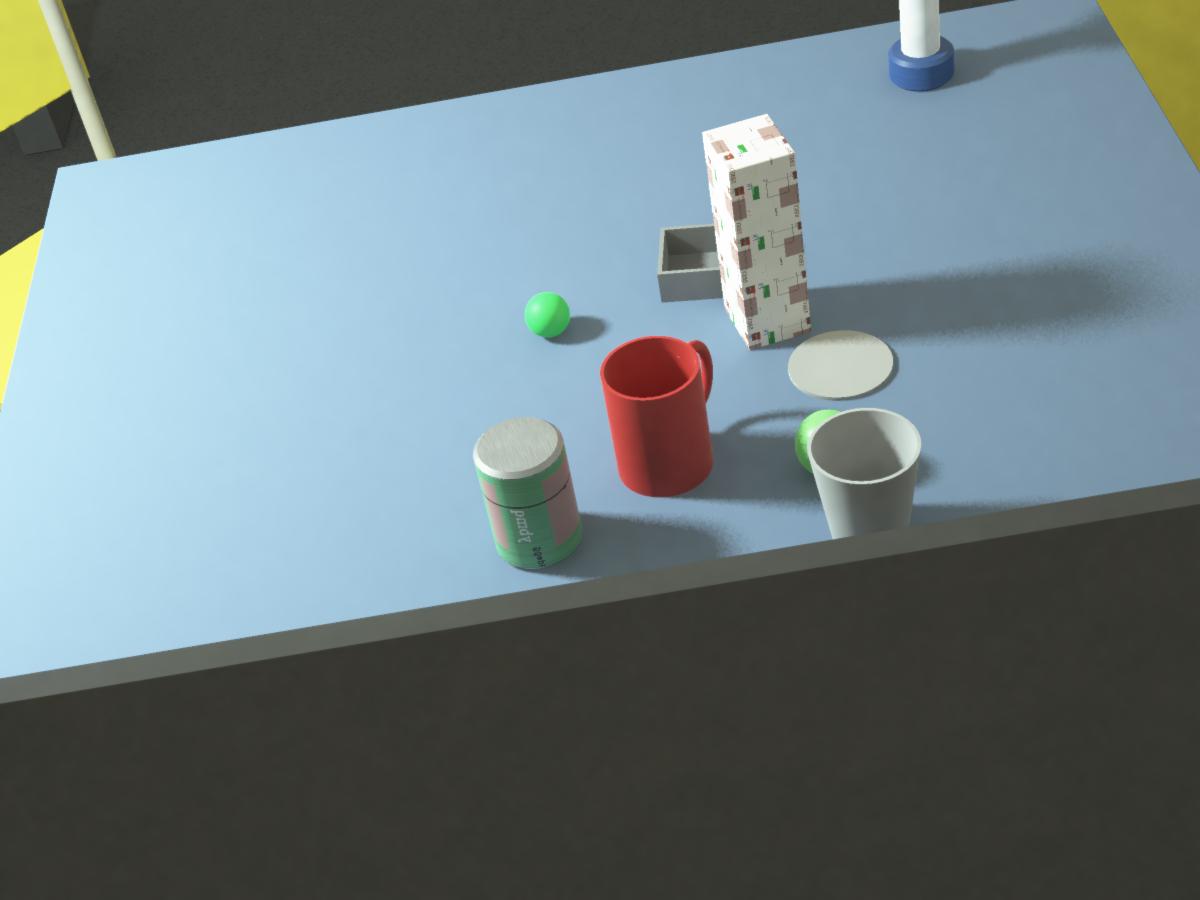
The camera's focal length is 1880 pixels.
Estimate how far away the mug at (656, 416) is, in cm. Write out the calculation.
Real span ≈ 13.6 cm
Opposite edges: (656, 336), (656, 496)
Apparent span = 496 - 336 = 160 px
Depth = focal length * real span / apparent span = 1880 * 13.6 / 160 = 159.8 cm
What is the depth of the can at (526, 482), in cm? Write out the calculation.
Real span ≈ 12.6 cm
Opposite edges: (511, 419), (547, 566)
Apparent span = sqrt((547 - 511)^2 + (566 - 419)^2) = 151 px
Depth = focal length * real span / apparent span = 1880 * 12.6 / 151 = 156.9 cm
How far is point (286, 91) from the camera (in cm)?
393.6
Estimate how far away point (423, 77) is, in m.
3.897
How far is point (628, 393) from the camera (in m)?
1.618
